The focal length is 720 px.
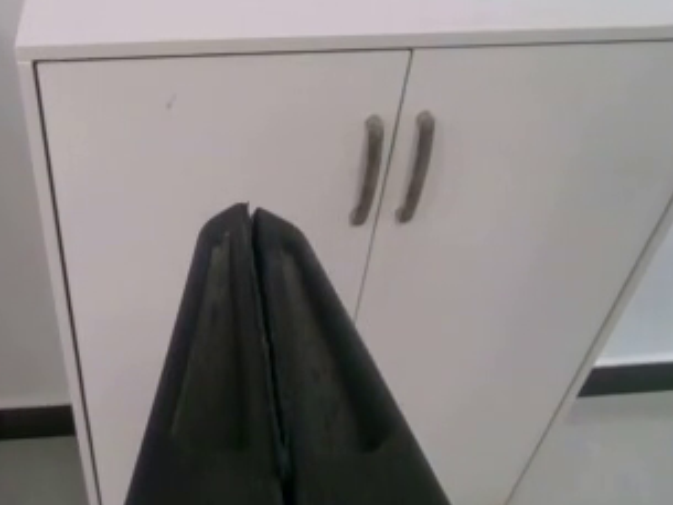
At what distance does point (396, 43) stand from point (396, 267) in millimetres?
199

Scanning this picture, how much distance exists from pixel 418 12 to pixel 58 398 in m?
0.781

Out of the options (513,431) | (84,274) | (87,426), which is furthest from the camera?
(513,431)

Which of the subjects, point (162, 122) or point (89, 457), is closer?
point (162, 122)

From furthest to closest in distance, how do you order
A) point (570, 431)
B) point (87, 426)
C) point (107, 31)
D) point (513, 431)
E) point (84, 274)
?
1. point (570, 431)
2. point (513, 431)
3. point (87, 426)
4. point (84, 274)
5. point (107, 31)

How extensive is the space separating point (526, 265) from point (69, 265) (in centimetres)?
38.0

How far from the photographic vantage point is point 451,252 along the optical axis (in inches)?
24.80

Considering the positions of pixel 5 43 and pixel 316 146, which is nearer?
pixel 316 146

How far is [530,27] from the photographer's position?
0.519m

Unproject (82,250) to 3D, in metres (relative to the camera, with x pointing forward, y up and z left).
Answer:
(0.539, 0.002, 0.196)

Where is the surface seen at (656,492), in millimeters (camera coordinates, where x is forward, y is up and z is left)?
(1169, -352, -454)

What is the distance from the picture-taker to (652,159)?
61.2 centimetres

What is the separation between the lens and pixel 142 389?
0.655 m

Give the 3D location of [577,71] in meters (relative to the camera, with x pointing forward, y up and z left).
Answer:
(0.546, 0.124, -0.160)

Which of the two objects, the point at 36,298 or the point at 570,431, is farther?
the point at 570,431

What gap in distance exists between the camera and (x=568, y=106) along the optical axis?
563 mm

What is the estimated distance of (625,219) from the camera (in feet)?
2.121

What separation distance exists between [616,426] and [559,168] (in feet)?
2.511

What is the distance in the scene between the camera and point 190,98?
1.579 feet

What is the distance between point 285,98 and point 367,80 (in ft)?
0.184

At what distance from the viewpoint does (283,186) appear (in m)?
0.546

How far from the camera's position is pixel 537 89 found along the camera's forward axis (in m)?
0.547

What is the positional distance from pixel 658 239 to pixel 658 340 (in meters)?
0.704
